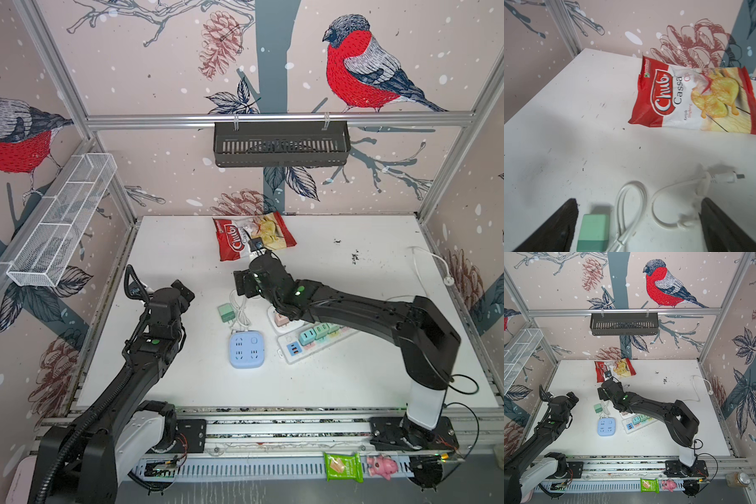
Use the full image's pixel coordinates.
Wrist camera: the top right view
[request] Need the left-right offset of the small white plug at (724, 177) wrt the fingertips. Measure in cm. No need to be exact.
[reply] right: 14
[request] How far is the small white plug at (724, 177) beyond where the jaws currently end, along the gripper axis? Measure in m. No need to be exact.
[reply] 0.11
